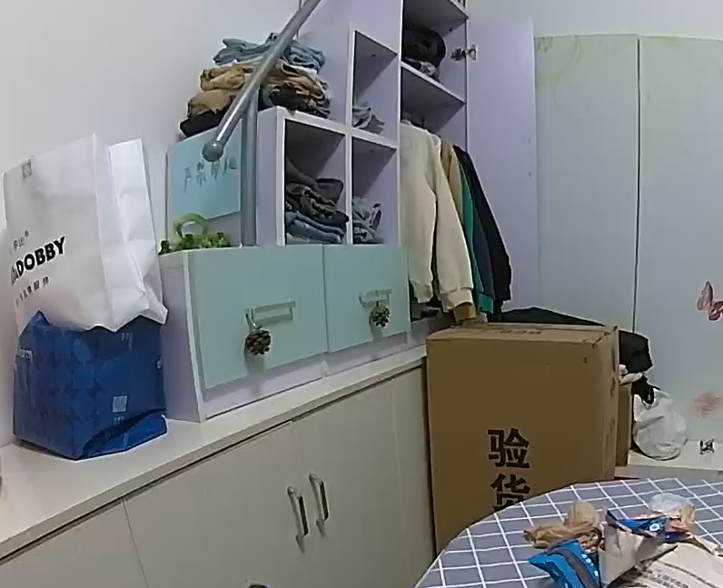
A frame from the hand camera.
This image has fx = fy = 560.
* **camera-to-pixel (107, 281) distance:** 0.81 metres
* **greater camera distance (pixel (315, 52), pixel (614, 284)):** pixel (614, 284)
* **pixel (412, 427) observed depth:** 1.37 metres
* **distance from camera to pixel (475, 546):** 0.54 metres
